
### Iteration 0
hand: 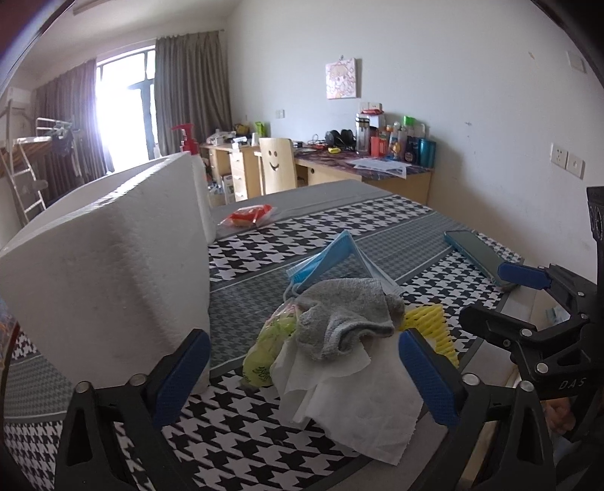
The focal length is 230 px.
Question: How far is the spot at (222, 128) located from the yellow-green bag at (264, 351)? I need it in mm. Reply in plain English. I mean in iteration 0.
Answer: Somewhere around 3834 millimetres.

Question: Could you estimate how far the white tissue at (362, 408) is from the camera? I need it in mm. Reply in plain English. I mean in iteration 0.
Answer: Maybe 126 millimetres.


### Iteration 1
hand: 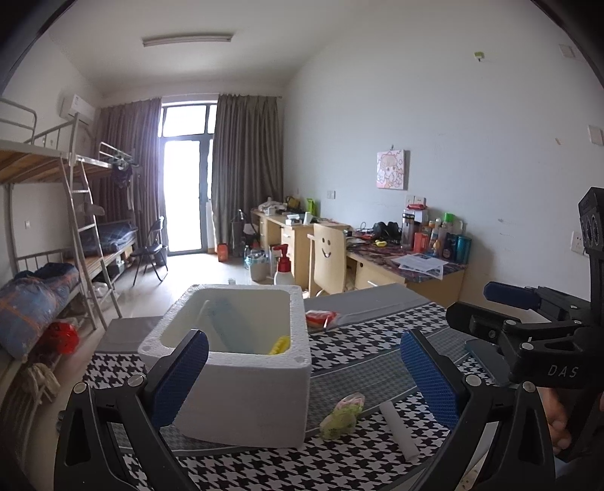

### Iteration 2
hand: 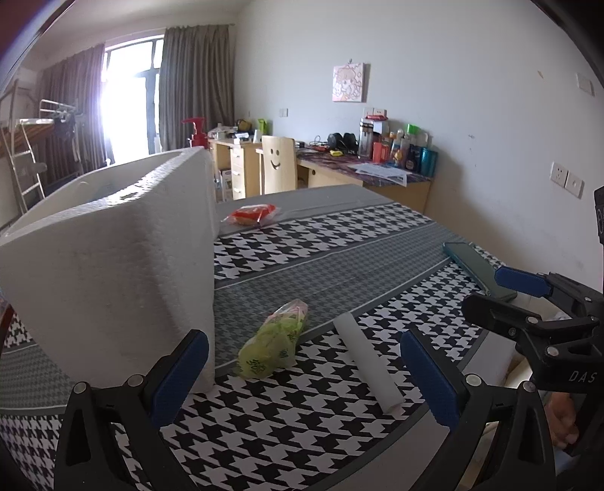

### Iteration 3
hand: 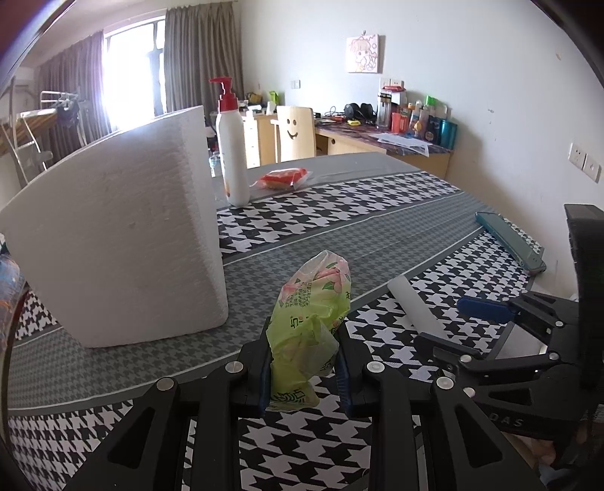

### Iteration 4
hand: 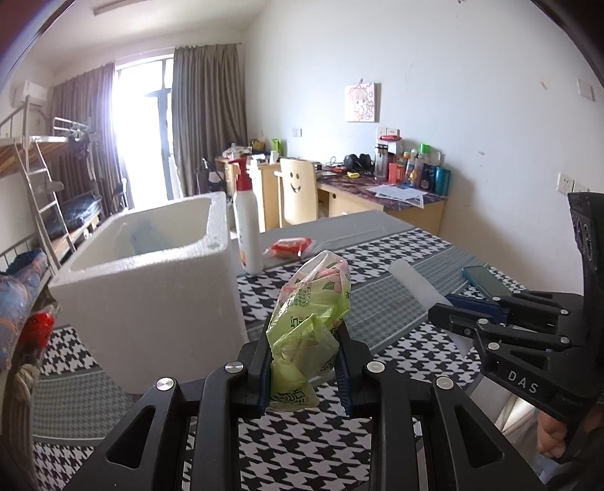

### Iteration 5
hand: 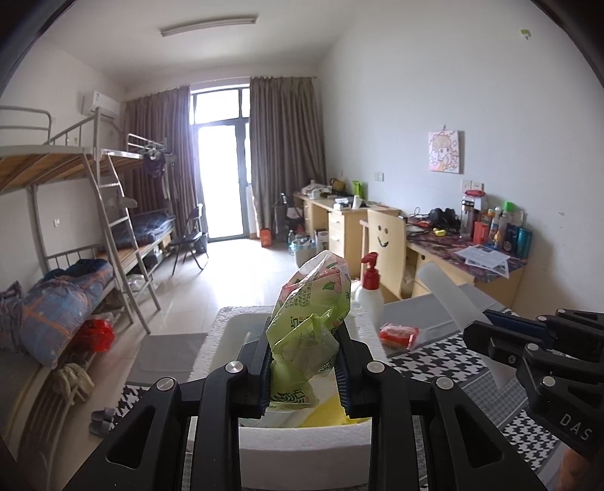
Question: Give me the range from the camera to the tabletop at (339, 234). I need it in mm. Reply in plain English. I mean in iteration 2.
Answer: About 394 millimetres from the camera.

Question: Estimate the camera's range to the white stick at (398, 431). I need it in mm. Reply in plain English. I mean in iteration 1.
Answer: Looks like 241 millimetres.

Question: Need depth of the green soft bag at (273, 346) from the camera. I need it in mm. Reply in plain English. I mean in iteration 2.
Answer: I'd estimate 165 millimetres.

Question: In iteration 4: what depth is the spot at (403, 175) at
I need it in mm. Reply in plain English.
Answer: 1151 millimetres.

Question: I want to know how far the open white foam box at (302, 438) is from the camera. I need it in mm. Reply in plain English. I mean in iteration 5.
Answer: Estimated at 119 millimetres.

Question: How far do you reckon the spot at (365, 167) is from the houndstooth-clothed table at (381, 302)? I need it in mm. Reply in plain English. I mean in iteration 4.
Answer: 1193 millimetres

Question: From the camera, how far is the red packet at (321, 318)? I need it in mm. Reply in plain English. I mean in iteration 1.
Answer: That's 517 millimetres.

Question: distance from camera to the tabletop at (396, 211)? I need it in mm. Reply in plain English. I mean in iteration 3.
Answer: The camera is 334 millimetres from the tabletop at (396, 211).

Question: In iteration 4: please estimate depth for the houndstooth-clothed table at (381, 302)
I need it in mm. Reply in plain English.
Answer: 339 millimetres or so.

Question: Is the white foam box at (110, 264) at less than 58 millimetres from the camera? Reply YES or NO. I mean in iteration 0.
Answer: NO

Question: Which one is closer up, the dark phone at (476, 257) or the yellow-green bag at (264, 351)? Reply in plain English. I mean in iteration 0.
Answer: Should be the yellow-green bag.

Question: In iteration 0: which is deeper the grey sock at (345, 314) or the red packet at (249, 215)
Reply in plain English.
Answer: That's the red packet.

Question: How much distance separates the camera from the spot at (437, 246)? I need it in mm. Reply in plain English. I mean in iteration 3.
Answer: The spot at (437, 246) sits about 269 millimetres away.

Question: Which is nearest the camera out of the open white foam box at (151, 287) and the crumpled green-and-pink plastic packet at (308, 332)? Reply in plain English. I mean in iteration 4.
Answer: The crumpled green-and-pink plastic packet sits closer.

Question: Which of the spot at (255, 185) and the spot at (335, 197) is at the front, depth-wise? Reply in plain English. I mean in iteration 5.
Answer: The spot at (335, 197) is nearer.

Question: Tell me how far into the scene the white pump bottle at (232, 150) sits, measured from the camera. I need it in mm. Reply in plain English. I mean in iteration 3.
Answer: Roughly 279 millimetres from the viewpoint.

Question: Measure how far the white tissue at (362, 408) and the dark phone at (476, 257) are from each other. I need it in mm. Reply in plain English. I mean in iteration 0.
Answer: 302 millimetres or so.

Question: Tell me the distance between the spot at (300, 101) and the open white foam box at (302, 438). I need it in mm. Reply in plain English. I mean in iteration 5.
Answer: It comes to 4039 millimetres.

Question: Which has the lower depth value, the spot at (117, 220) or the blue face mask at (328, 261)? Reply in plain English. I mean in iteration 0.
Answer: The spot at (117, 220) is in front.

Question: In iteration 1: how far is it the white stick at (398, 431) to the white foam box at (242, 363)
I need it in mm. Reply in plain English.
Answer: About 243 millimetres apart.

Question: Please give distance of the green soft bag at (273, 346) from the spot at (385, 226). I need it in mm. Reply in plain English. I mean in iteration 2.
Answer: About 353 millimetres, straight-line.

